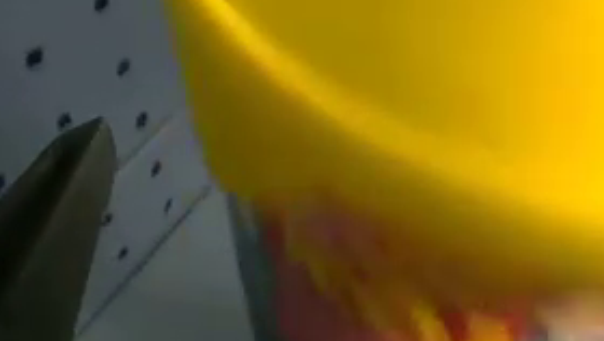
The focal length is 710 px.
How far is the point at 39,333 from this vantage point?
9.4 cm

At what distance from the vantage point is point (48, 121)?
201mm

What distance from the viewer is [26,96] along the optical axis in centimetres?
19.2

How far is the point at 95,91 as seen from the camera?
0.694 feet

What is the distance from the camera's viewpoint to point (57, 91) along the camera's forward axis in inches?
7.85

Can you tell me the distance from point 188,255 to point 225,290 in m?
0.021

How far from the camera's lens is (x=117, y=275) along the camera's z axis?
10.29 inches

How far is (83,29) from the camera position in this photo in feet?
0.647

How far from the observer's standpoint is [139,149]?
0.241 m

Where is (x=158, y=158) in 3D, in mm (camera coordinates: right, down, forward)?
(-50, -4, 253)

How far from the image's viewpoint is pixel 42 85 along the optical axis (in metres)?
0.194

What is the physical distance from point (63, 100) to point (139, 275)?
0.298ft

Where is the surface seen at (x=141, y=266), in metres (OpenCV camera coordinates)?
(-0.060, 0.037, 0.274)

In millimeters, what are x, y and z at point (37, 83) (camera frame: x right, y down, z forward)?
(-70, -23, 193)
